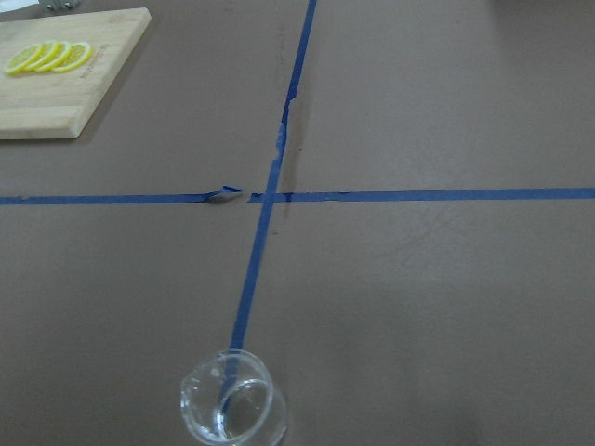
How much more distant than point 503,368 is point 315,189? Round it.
11 cm more distance.
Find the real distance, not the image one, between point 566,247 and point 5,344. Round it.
Roughly 44 cm.
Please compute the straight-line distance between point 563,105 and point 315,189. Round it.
The distance is about 24 cm.
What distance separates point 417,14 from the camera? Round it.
About 50 cm from the camera.
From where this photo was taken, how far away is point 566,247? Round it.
31 cm, roughly.
